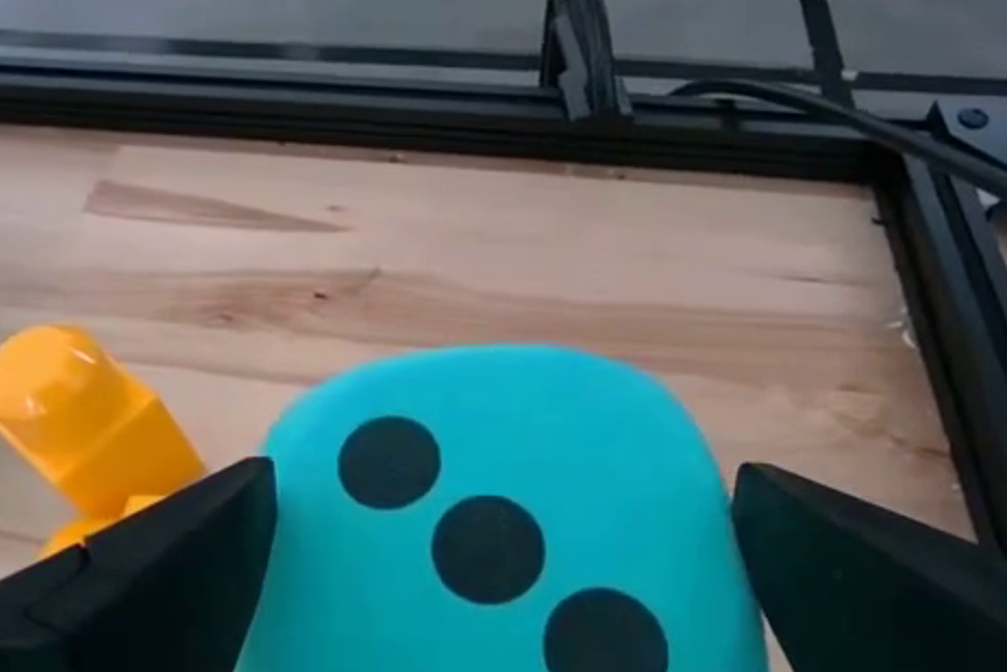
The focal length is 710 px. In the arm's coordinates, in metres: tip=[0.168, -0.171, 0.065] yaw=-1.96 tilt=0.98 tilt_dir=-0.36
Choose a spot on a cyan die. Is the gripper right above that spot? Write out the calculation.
Cyan die: pixel (494, 562)
Where the gripper would land: (509, 489)
Error right in the image ≈ -0.003 m
Error up in the image ≈ -0.011 m
Image right, in the arm's axes = (cos(yaw), sin(yaw)) = (cos(-1.96), sin(-1.96)) = (-0.379, -0.925)
Image up, in the arm's axes = (-sin(yaw), cos(yaw)) = (0.925, -0.379)
Move = error right × image right + error up × image up = -0.003 × (-0.379, -0.925) + (-0.011) × (0.925, -0.379) = (-0.009, 0.007) m
New position = tip + move = (0.168, -0.171) + (-0.009, 0.007) = (0.159, -0.164) m
Distance to move = √((-0.009)² + 0.007²) = 0.011 m
Lined up (within 0.02 m)? 0.011 < 0.02, so yes
